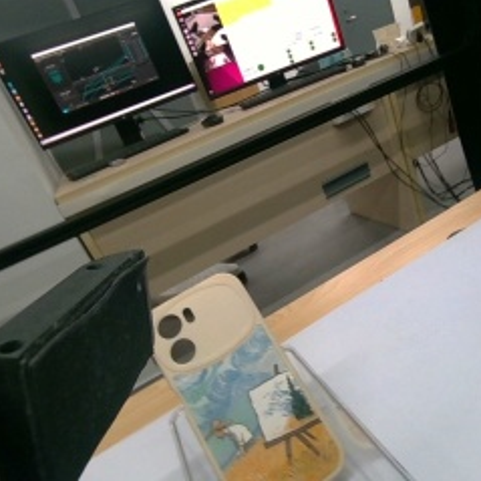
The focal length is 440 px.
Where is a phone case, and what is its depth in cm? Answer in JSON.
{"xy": [266, 437], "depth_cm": 29.4}
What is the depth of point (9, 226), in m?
1.192
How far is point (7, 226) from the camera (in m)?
1.191
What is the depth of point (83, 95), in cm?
156.3
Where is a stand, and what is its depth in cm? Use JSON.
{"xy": [369, 461], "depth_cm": 30.7}
